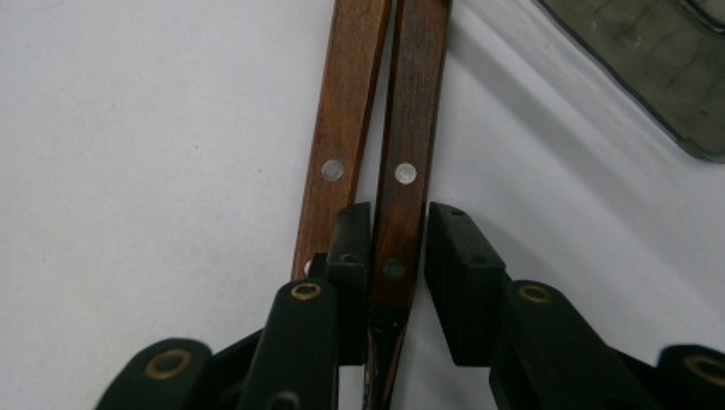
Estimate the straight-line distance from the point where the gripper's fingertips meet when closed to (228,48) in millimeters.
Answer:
74

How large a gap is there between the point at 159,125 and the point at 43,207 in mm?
42

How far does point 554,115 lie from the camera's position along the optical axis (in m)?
0.109

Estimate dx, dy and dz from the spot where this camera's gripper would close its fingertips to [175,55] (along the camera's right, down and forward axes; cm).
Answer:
(-6.6, -5.2, 0.1)

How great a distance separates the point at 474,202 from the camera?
10.7cm

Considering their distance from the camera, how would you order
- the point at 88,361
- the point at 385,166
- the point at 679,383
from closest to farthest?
the point at 679,383, the point at 385,166, the point at 88,361

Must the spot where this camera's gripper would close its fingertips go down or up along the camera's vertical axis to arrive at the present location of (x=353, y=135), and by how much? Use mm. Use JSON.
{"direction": "up", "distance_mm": 23}

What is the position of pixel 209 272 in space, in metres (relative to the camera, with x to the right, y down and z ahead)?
(-0.044, 0.020, 0.108)

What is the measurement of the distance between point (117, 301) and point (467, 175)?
0.356ft

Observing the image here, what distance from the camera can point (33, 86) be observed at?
0.372ft

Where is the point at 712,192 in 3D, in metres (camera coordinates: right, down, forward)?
(0.100, -0.004, 0.106)

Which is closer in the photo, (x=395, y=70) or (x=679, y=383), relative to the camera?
(x=679, y=383)

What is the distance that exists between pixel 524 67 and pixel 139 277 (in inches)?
5.09

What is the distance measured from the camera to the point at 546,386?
0.154 feet

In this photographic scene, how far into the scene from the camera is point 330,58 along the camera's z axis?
0.285 ft

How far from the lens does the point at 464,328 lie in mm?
68

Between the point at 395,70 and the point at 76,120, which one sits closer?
the point at 395,70

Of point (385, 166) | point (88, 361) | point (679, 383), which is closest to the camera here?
point (679, 383)

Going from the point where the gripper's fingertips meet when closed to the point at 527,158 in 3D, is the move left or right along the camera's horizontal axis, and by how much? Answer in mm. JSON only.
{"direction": "right", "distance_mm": 39}

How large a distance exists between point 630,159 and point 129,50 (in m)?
0.154

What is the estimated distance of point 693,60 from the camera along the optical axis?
10.9 centimetres

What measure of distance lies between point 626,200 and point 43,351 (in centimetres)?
17.4

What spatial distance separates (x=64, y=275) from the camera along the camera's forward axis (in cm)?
10.9

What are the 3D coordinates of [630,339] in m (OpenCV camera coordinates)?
(0.075, 0.038, 0.103)

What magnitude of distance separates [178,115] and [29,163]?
4.7 cm

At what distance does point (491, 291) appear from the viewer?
66mm

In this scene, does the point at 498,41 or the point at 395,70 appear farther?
the point at 498,41
